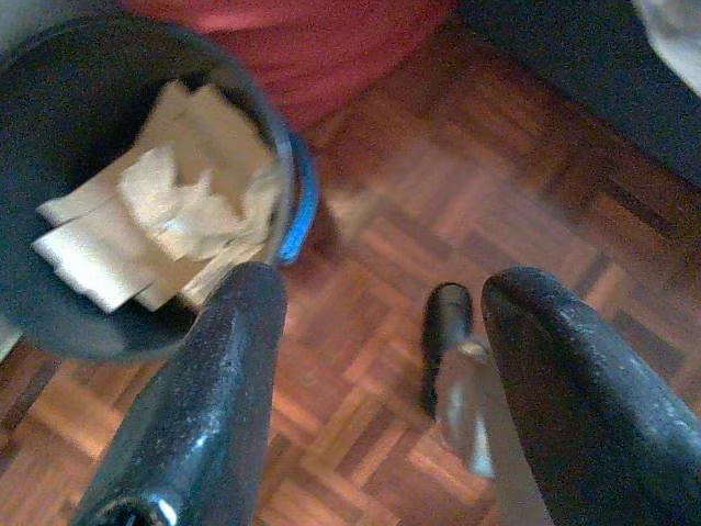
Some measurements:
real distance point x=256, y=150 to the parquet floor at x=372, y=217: 9.7 inches
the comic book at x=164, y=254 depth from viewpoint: no comic book visible
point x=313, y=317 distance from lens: 25.7 inches
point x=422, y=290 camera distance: 25.8 inches
